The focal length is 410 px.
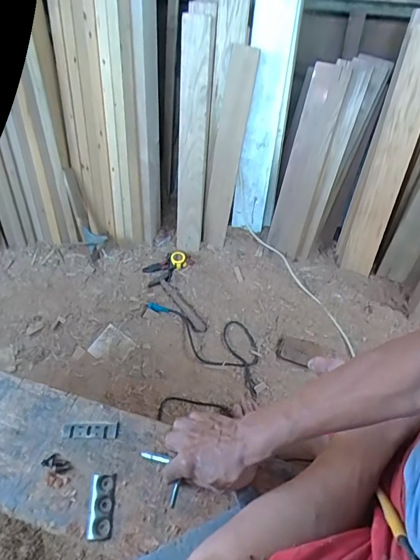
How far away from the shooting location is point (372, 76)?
1.250 meters

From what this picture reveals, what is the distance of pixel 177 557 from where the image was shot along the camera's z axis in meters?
0.508

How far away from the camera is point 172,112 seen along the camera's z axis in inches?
57.54

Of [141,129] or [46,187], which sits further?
[46,187]

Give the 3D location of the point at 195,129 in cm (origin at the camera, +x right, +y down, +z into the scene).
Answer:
(-4.7, -49.2, 132.0)

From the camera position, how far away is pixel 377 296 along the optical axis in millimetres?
1421

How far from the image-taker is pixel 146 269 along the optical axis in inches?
59.81

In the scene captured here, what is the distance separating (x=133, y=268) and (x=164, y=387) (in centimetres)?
47.8

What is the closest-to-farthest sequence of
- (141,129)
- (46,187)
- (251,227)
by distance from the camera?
(141,129), (46,187), (251,227)

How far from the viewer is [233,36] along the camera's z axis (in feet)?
3.746

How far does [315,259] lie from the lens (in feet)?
5.085

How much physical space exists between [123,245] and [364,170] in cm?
90.3

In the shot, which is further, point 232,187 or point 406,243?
point 232,187

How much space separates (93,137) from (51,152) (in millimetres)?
156

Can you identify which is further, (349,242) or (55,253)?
(55,253)

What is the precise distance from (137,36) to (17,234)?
878mm

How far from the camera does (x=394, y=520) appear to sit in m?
0.443

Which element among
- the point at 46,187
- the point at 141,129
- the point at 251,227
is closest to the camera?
the point at 141,129

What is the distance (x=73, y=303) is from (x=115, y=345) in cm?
23.7

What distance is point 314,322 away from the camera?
1.359 meters

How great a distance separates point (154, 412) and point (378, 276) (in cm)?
91.1

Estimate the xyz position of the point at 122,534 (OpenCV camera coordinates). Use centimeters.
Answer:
(-11.5, 33.5, 53.2)

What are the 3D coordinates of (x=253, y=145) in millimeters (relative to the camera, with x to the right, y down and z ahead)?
(153, -470, 1419)
